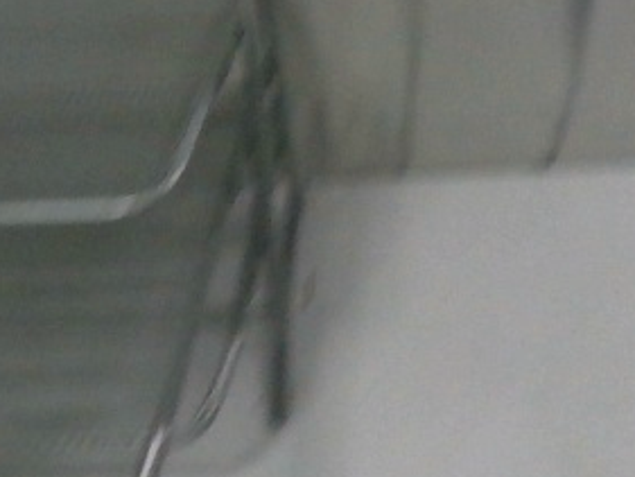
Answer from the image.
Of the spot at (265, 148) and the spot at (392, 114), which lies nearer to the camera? spot at (265, 148)
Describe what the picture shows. A blurry close view of shiny metal bars and dark rods on the left, beside a plain pale surface with a greyish panel marked by dark lines above it.
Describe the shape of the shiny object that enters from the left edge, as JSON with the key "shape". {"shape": "thin bar, flat at the left and curving upward to the right"}
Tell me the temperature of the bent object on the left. Can't tell from the photo.
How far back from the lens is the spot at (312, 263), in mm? 630
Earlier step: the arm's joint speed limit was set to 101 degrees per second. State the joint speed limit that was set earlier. 101 degrees per second
